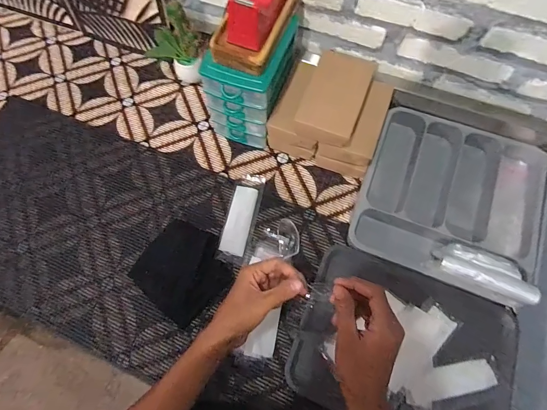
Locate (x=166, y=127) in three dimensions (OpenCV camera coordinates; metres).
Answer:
(-0.263, -0.190, 0.757)

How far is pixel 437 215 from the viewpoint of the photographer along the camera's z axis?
27.50 inches

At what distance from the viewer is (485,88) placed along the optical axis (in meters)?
0.674

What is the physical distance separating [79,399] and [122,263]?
0.980 meters

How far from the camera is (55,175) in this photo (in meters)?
0.679

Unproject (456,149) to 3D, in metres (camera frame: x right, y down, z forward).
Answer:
(0.379, -0.116, 0.710)

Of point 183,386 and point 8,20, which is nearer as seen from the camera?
point 183,386

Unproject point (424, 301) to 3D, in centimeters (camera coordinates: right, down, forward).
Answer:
(27.8, 18.0, 62.7)

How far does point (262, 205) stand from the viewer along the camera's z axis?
2.283ft

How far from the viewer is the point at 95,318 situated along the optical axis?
59.4 centimetres

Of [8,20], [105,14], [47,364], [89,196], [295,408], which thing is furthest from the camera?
[47,364]

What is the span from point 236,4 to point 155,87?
38.6 cm

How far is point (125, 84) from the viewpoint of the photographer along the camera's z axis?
2.597 feet

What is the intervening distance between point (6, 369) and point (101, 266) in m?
1.126

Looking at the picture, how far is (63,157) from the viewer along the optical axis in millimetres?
700

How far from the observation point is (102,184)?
694mm

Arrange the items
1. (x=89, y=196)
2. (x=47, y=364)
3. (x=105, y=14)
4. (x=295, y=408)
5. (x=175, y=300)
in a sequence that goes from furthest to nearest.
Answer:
(x=47, y=364) → (x=105, y=14) → (x=89, y=196) → (x=175, y=300) → (x=295, y=408)

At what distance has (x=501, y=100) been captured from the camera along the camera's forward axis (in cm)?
68.2

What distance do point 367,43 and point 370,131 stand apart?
17.7 cm

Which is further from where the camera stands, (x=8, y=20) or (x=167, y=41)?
(x=8, y=20)

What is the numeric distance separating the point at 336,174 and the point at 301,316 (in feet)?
1.044

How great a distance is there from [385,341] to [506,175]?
527 millimetres

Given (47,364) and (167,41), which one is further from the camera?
(47,364)
